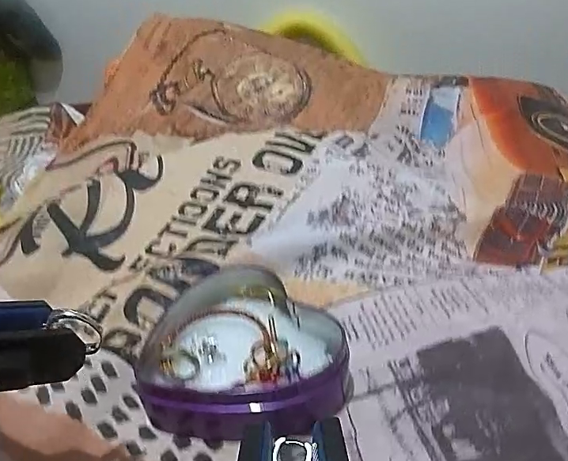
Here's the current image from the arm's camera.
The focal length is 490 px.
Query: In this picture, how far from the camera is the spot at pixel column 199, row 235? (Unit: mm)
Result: Maybe 348 mm.
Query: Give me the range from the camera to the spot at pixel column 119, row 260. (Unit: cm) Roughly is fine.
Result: Approximately 33 cm.
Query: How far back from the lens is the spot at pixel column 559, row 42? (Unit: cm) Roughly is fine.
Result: Maybe 118 cm.
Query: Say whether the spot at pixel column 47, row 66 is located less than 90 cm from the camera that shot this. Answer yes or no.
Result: No.
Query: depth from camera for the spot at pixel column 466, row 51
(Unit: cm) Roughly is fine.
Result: 129 cm, roughly.
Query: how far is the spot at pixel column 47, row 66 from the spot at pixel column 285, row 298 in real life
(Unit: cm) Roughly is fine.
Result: Estimated: 178 cm.
